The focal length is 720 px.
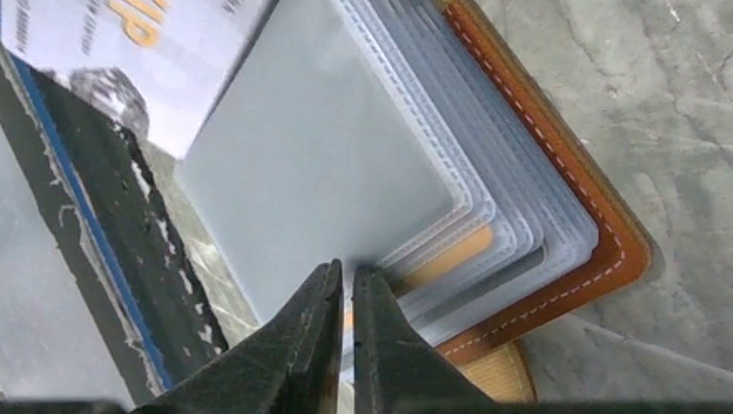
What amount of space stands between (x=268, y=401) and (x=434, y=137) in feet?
0.189

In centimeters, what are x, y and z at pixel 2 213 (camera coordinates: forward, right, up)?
(40.1, -20.2, -0.4)

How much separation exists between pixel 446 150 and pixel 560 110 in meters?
0.022

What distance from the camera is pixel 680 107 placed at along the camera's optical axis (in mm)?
108

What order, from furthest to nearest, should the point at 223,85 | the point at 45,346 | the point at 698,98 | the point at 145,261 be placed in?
the point at 45,346 → the point at 145,261 → the point at 223,85 → the point at 698,98

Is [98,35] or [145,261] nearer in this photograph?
[98,35]

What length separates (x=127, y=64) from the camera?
0.169 m

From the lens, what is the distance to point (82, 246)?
316 millimetres

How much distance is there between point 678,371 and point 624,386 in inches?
0.52

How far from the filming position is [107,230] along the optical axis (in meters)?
0.302

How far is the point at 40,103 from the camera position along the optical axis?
294mm

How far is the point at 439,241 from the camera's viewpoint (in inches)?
5.12

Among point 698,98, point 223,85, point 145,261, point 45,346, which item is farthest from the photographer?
point 45,346

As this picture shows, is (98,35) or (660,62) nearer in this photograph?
(660,62)

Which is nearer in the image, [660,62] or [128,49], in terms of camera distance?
[660,62]

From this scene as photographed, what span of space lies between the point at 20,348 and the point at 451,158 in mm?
489

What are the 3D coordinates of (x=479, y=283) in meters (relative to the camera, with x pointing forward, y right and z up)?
(0.136, 0.021, -0.014)

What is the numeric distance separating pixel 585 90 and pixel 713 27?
23mm

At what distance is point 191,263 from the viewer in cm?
25.6

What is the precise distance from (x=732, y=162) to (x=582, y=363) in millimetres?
55

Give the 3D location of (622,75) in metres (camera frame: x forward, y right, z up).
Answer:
(0.112, 0.040, 0.021)

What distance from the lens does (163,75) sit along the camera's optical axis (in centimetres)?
16.7

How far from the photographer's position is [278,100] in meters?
0.148
